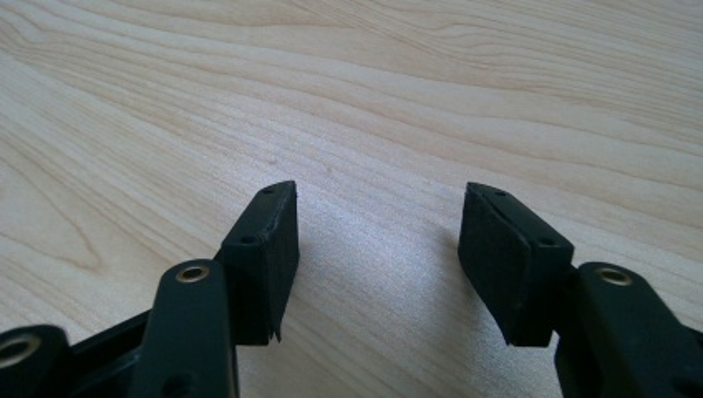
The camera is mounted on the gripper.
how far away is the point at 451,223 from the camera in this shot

0.114 m.

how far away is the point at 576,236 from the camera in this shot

0.112 m.

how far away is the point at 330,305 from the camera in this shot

0.101 m.

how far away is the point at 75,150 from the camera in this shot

0.127 m.

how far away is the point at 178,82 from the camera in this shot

0.143 m.

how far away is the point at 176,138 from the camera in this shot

0.129 m.

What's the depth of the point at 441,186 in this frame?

0.120 m.

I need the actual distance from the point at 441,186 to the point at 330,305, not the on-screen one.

0.053 m.

